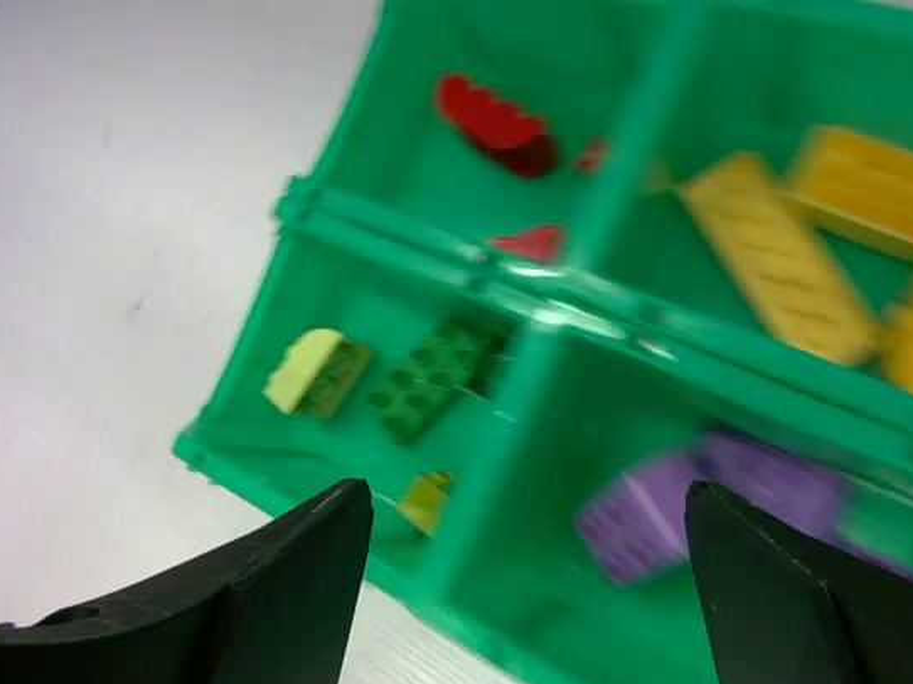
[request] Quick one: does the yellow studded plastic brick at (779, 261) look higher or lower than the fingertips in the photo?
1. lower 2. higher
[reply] 2
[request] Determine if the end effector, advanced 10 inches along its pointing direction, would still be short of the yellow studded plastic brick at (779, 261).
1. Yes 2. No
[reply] 2
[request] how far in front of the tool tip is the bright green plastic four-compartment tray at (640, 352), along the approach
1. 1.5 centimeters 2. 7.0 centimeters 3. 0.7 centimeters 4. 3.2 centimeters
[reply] 2
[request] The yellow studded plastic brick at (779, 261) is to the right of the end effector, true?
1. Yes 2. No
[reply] 1
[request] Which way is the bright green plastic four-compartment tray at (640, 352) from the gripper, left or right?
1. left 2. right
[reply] 2
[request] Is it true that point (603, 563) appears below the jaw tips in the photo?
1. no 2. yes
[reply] 2
